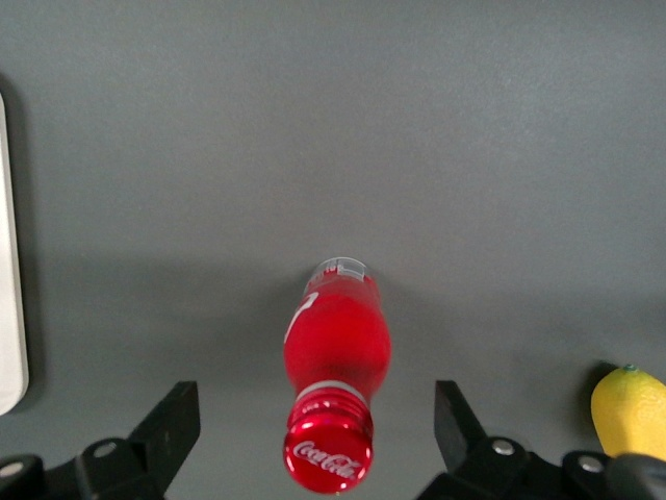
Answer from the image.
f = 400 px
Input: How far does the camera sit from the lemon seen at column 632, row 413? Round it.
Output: 26 cm
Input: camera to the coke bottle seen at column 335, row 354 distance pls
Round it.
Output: 15 cm
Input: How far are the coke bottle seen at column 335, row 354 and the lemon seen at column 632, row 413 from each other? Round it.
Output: 23 cm
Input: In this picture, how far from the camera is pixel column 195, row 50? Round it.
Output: 25 cm
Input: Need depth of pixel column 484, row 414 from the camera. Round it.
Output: 29 cm
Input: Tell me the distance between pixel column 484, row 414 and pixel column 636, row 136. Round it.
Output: 21 cm
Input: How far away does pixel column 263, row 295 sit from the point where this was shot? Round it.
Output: 28 cm
